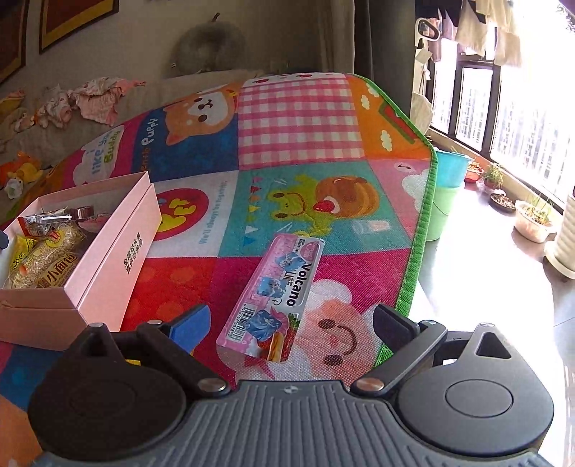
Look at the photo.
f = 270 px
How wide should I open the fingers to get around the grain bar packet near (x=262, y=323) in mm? approx. 44 millimetres
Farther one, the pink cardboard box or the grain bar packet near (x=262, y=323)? the pink cardboard box
